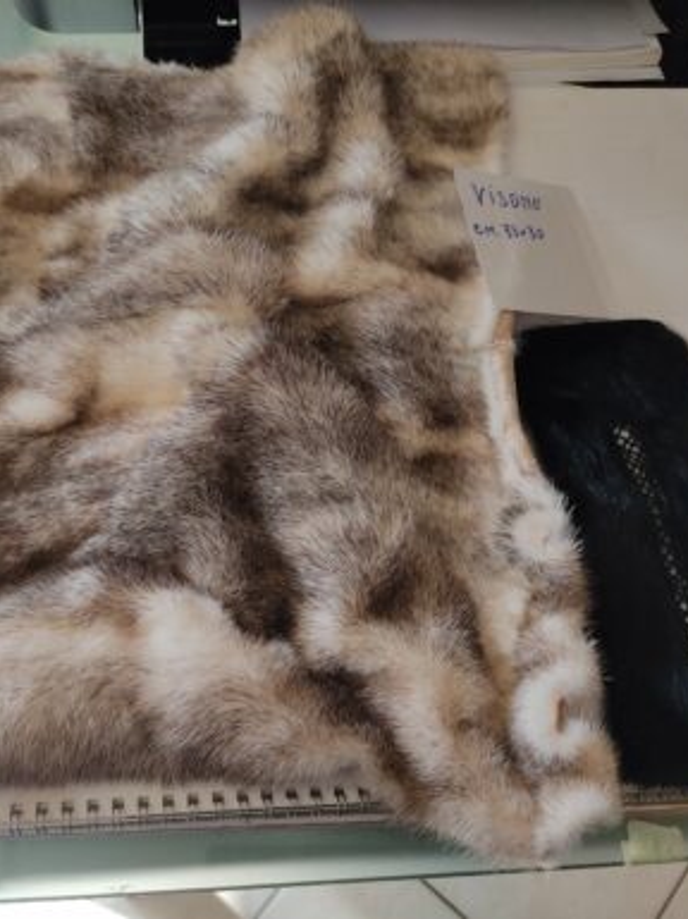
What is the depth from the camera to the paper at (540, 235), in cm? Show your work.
Edges: (456, 172), (606, 316)
Physical size parallel to the image plane ≈ 9.1 cm
Size in the image = √((606 - 456)² + (316 - 172)²) = 208 px
Focal length ≈ 920 px
Depth = focal length · physical size / size in the image = 920 · 9.1 / 208 = 40.2 cm
